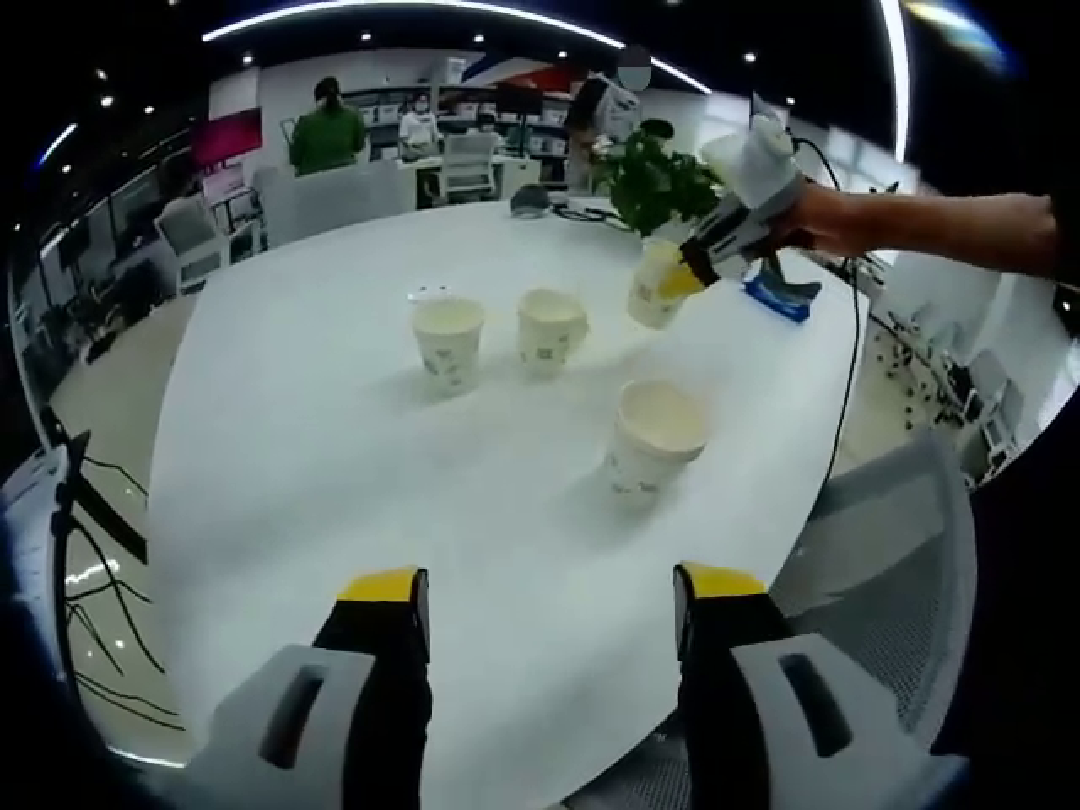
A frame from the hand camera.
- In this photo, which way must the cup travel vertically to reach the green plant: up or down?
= up
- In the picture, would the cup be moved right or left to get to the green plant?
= right
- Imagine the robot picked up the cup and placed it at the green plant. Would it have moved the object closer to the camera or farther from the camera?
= farther
